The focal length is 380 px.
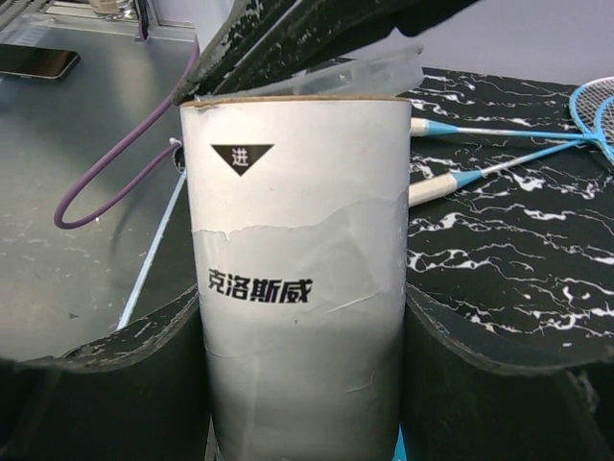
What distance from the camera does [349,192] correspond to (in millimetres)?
77

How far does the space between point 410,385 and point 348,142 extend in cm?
7.4

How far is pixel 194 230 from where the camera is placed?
9.1 cm

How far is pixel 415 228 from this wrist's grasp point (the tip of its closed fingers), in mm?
336

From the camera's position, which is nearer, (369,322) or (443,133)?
(369,322)

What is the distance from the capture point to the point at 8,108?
0.546 m

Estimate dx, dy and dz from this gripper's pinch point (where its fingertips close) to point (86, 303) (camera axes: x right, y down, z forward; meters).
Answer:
(-0.233, 0.052, 0.242)

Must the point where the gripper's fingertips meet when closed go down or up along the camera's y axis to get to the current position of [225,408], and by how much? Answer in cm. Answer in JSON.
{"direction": "down", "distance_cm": 2.6}

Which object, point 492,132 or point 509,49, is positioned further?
point 509,49

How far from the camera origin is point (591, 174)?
518 millimetres

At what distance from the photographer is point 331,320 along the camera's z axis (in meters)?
0.084

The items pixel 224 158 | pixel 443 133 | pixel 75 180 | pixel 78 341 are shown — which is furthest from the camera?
pixel 443 133

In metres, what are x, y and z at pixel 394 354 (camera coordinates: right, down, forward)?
(0.023, 0.032, 0.101)

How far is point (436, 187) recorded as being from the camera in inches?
18.38

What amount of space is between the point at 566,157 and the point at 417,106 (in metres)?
0.225

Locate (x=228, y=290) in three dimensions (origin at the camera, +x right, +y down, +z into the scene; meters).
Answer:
(-0.019, 0.013, 0.085)

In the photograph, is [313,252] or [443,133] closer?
[313,252]

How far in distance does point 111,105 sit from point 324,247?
1.961 ft

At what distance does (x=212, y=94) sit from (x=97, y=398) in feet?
0.214

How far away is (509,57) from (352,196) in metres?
0.710

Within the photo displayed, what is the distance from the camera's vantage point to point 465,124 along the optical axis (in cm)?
56.2

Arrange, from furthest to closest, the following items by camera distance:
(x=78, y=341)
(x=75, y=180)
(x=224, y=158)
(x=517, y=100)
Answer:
(x=517, y=100), (x=75, y=180), (x=78, y=341), (x=224, y=158)

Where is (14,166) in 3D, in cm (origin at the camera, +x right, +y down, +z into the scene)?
(-38.9, -8.9, 48.8)

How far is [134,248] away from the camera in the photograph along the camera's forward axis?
42.8cm

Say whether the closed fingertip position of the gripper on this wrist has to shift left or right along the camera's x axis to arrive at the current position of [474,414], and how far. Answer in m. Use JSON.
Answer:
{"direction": "right", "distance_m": 0.032}

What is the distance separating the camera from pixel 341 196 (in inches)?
3.03

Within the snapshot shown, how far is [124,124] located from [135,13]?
287 mm
